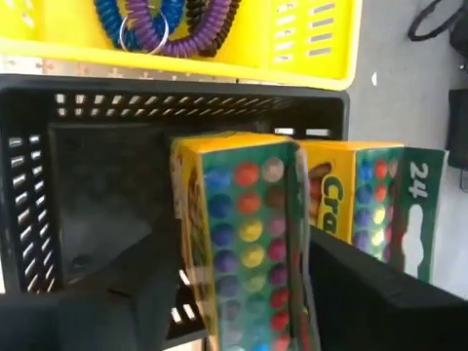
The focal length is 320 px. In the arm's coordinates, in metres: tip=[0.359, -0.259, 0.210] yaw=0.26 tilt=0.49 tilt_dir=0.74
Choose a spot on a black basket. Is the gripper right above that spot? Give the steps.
Black basket: at (19, 146)
Where the gripper would land: (242, 230)
Error right in the picture: about -0.069 m
Error up in the picture: about 0.028 m
Picture right, in the arm's axes = (cos(yaw), sin(yaw)) = (cos(0.26), sin(0.26)) = (0.966, 0.257)
Picture up, in the arm's axes = (-sin(yaw), cos(yaw)) = (-0.257, 0.966)
Move = error right * picture right + error up * picture up = -0.069 * (0.966, 0.257) + 0.028 * (-0.257, 0.966) = (-0.074, 0.009) m
New position = tip + move = (0.359, -0.259) + (-0.074, 0.009) = (0.285, -0.250) m
Length of the move = sqrt((-0.074)^2 + 0.009^2) = 0.075 m
Lined up (within 0.02 m)? 0.075 >= 0.02, so no
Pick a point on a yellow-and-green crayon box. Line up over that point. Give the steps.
Yellow-and-green crayon box: at (243, 204)
Where the gripper would land: (242, 230)
Error right in the picture: about -0.013 m
Error up in the picture: about 0.015 m
Picture right, in the arm's axes = (cos(yaw), sin(yaw)) = (cos(0.26), sin(0.26)) = (0.966, 0.257)
Picture up, in the arm's axes = (-sin(yaw), cos(yaw)) = (-0.257, 0.966)
Move = error right * picture right + error up * picture up = -0.013 * (0.966, 0.257) + 0.015 * (-0.257, 0.966) = (-0.016, 0.011) m
New position = tip + move = (0.359, -0.259) + (-0.016, 0.011) = (0.343, -0.248) m
Length of the move = sqrt((-0.016)^2 + 0.011^2) = 0.019 m
Lined up before the move (within 0.02 m)? 0.019 < 0.02, so yes
